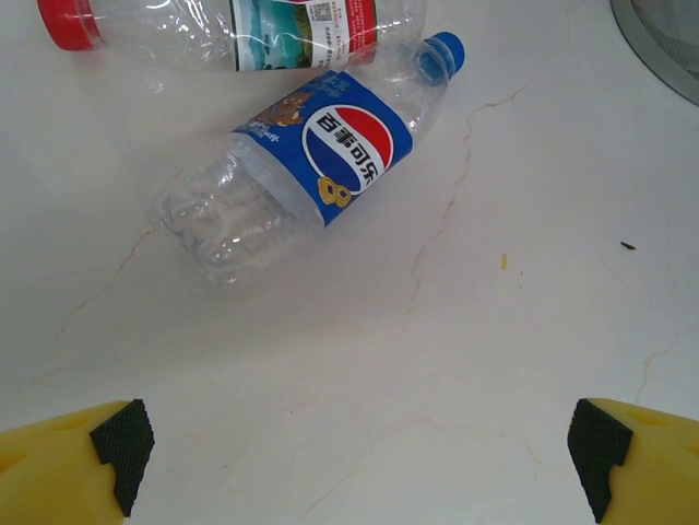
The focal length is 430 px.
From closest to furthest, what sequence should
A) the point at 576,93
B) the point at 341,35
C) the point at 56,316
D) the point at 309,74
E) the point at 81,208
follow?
the point at 56,316 < the point at 81,208 < the point at 341,35 < the point at 309,74 < the point at 576,93

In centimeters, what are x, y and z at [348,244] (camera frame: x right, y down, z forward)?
(-0.1, -1.0, 26.0)

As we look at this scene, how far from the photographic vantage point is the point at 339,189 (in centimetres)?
22.3

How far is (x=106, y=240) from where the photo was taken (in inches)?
9.02

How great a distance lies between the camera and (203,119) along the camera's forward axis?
26.6 cm

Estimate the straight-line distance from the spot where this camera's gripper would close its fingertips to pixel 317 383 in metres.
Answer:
0.139

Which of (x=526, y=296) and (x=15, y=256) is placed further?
(x=526, y=296)

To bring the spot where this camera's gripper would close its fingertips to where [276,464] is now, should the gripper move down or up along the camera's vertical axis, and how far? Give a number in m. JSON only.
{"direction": "down", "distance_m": 0.065}

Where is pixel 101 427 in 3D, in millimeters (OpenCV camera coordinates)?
(-46, 30, 78)

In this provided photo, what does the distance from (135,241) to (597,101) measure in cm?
36.5

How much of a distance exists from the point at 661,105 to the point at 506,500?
35.3 cm

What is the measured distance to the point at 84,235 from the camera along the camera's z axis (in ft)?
0.746

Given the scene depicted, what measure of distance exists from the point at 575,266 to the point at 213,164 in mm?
240

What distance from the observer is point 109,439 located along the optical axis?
0.265 feet

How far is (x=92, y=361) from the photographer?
208 mm

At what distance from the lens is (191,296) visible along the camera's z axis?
229mm

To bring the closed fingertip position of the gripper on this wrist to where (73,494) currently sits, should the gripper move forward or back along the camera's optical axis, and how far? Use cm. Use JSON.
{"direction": "back", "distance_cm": 2.2}

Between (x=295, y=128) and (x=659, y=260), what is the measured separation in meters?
0.276

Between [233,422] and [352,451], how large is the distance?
6.2 cm

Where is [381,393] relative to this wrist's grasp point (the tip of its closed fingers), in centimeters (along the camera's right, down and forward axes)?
(1.6, 3.7, 14.1)

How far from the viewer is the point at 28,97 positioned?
0.808ft

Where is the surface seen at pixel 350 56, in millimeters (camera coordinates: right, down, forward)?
(0, -132, 275)

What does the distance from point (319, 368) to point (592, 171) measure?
25.5 centimetres

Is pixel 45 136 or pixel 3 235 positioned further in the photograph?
pixel 45 136

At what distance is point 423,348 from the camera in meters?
0.248

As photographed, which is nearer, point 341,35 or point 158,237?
point 158,237

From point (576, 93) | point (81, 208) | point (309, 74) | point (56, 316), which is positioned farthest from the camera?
point (576, 93)
